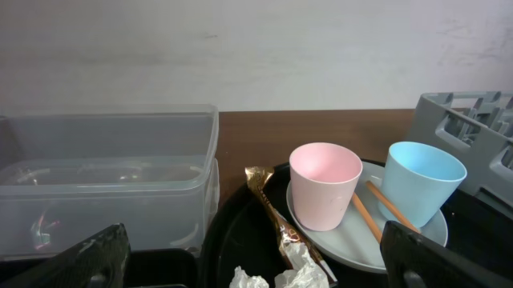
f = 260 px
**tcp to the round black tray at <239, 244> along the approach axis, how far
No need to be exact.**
around 14 cm

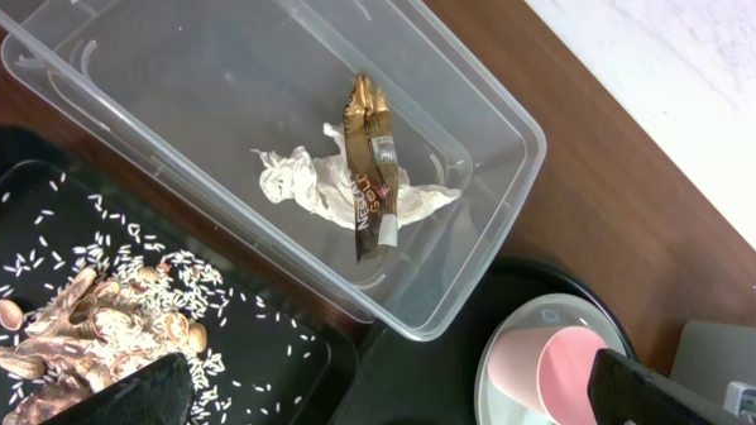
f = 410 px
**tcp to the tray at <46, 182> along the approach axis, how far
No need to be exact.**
around 18 cm

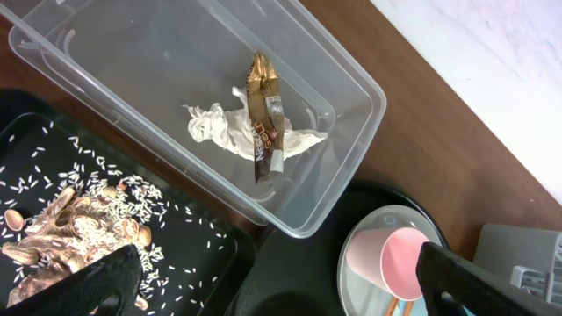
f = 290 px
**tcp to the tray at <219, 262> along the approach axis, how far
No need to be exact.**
around 16 cm

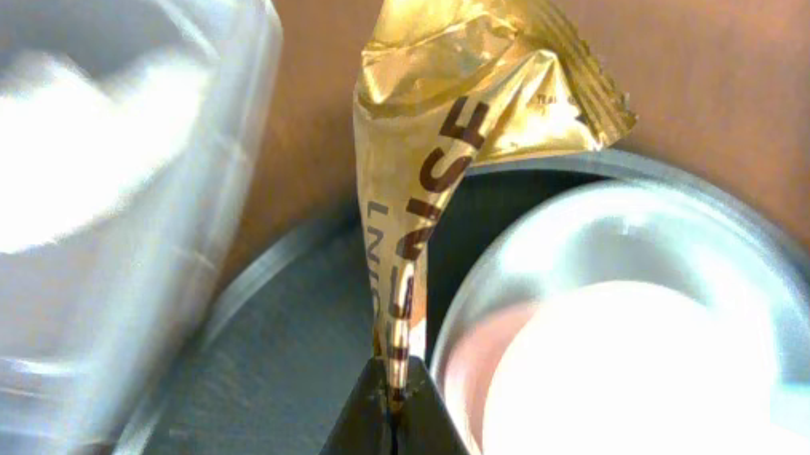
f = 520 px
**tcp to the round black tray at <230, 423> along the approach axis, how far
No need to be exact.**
around 7 cm

